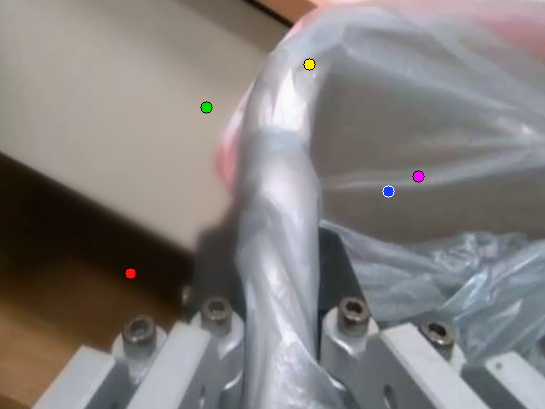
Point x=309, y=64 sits 14 centimetres from the camera.
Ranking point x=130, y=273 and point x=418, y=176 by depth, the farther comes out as point x=130, y=273.
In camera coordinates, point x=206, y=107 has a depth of 26 centimetres.
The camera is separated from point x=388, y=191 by 17 centimetres.
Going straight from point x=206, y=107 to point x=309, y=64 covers 13 centimetres.
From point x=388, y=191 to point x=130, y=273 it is 47 centimetres.
